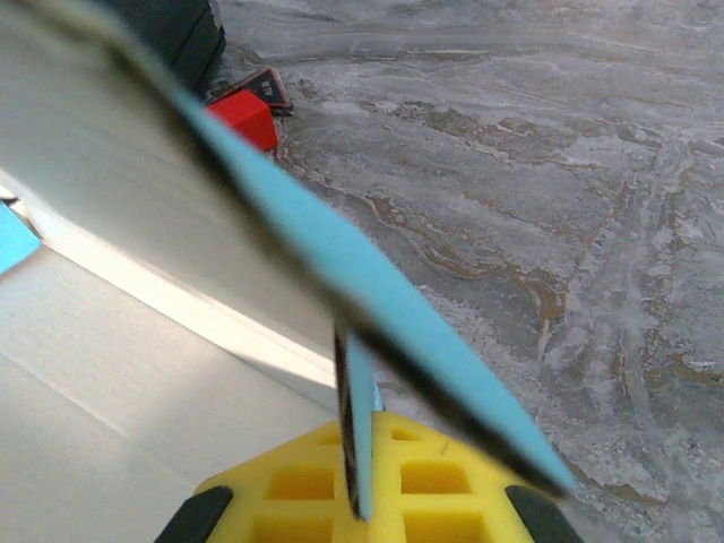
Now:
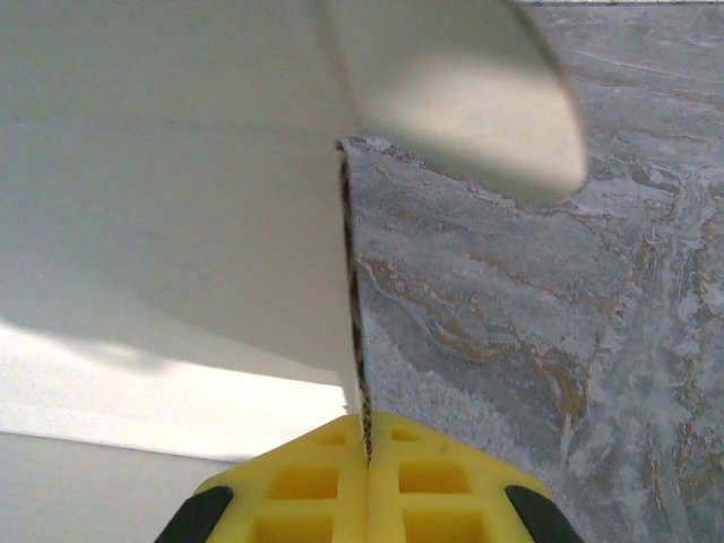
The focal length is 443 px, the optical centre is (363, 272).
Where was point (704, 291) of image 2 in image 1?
[678, 226]
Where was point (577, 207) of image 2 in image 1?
[565, 158]
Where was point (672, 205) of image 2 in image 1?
[654, 157]
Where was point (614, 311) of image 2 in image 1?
[594, 241]
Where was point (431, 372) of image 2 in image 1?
[424, 286]
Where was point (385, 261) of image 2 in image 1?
[387, 199]
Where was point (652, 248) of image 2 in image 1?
[632, 191]
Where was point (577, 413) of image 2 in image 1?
[555, 319]
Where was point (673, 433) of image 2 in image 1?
[641, 336]
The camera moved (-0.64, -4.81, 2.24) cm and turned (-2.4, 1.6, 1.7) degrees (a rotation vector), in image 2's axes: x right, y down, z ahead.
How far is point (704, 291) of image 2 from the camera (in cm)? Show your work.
In image 1: (678, 226)
Lens distortion: small
Without the rotation = (678, 226) rotated by (2.4, -1.6, -1.7) degrees = (660, 199)
Shift in y = 199 - 291 = -92 px
Pixels from centre = 199 - 272 = -73 px
Depth = (focal length × move down - pixels from centre × move ahead) / shift = (443 × (-4.81) - (-73) × 2.24) / (-92) = (-2130.83 - (-163.52)) / (-92) = -1967.31 / (-92) = 21.4 cm
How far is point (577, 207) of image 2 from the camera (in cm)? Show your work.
In image 1: (565, 158)
Lens distortion: small
Without the rotation = (565, 158) rotated by (2.4, -1.6, -1.7) degrees = (549, 134)
Shift in y = 134 - 207 = -73 px
Pixels from centre = 134 - 272 = -138 px
Depth = (focal length × move down - pixels from centre × move ahead) / shift = (443 × (-4.81) - (-138) × 2.24) / (-73) = (-2130.83 - (-309.12)) / (-73) = -1821.71 / (-73) = 25.0 cm
